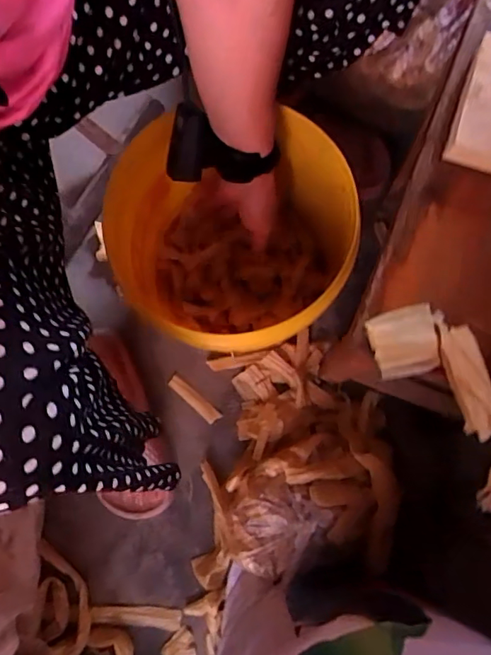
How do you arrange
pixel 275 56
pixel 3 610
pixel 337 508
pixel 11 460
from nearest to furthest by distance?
pixel 11 460 < pixel 275 56 < pixel 3 610 < pixel 337 508

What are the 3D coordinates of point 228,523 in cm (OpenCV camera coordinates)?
(-2.1, 24.9, 64.7)

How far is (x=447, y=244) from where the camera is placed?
0.294 meters

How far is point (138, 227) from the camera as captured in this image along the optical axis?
0.605 meters

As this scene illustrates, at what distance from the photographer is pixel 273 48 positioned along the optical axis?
38.4 centimetres

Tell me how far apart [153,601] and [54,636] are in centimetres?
12.6

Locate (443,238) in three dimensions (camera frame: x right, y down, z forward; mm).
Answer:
(115, -52, 294)

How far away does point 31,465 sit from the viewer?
0.267 m

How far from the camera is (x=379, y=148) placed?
71.4 cm

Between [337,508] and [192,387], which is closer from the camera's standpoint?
[337,508]

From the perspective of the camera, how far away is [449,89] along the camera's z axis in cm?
31.5

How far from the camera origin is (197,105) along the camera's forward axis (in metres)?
0.469

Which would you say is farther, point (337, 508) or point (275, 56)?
point (337, 508)

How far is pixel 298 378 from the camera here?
69.0 cm

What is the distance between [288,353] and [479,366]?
433mm

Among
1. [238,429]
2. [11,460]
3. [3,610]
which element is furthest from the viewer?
[238,429]

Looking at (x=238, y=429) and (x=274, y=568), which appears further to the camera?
(x=238, y=429)

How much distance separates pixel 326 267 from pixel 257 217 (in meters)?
0.134

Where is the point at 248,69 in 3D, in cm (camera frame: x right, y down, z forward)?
(0.2, -19.8, 39.0)

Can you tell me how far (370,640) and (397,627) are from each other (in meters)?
0.022

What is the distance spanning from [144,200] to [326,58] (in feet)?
0.819

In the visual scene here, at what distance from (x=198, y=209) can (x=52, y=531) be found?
0.473 metres

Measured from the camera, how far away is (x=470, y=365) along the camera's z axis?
0.896ft
